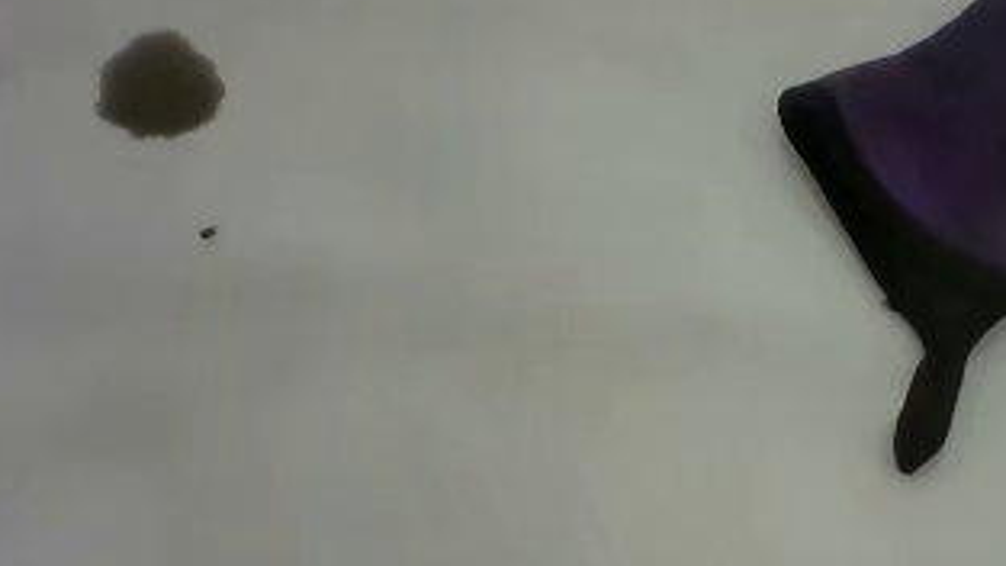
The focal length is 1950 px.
Prompt: Find the true width of the stain located at (159, 88).
Response: I'd estimate 1.4 in.

Prompt: Please tell me the depth of the stain located at (159, 88) as seen from the camera.
Response: Roughly 23.4 in from the viewpoint.

